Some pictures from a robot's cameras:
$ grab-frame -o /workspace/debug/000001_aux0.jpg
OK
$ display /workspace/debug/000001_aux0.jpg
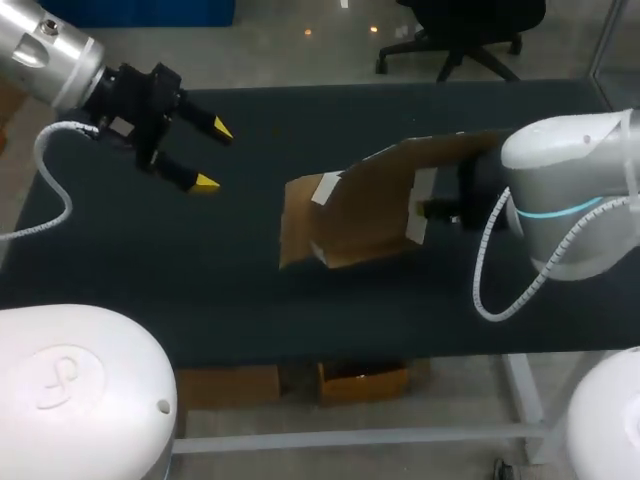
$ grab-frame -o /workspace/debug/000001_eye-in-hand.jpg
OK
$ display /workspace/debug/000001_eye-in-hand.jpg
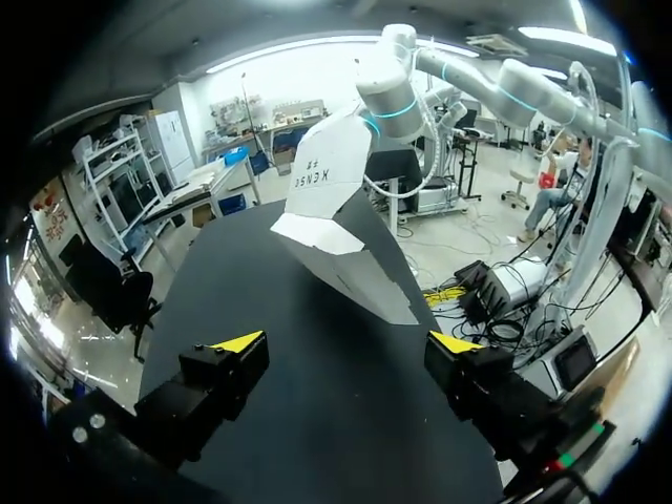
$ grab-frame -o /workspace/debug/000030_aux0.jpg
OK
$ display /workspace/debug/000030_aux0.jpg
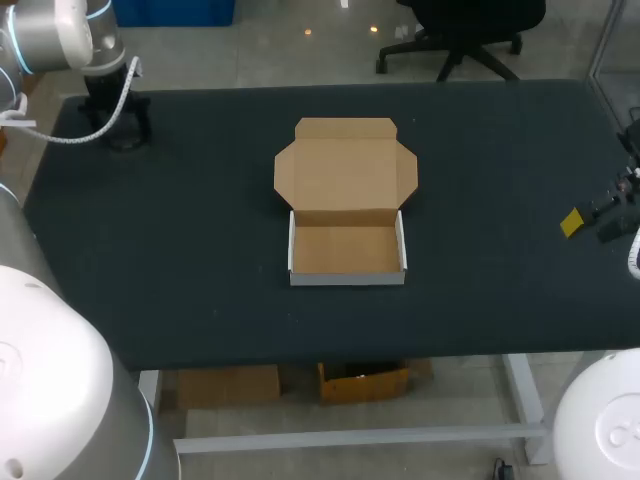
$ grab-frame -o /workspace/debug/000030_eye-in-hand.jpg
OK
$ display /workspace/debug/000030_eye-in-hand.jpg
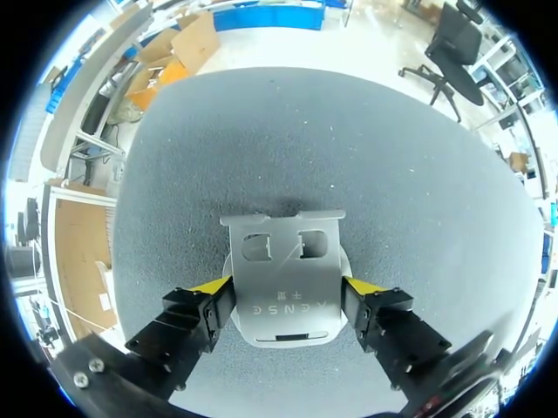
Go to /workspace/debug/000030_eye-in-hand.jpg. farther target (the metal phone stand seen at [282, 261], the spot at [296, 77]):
the spot at [296, 77]
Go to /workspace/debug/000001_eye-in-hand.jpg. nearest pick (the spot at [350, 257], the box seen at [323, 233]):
the spot at [350, 257]
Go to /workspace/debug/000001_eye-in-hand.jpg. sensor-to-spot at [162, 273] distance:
185.3 cm
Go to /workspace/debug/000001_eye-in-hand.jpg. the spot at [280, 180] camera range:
316.8 cm
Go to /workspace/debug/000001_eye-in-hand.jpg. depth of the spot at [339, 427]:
26.3 cm
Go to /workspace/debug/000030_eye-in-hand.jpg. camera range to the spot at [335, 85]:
12.5 cm
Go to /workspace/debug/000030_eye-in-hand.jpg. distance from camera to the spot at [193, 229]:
11.6 cm
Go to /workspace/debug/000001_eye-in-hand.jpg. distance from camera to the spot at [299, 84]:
323.2 cm
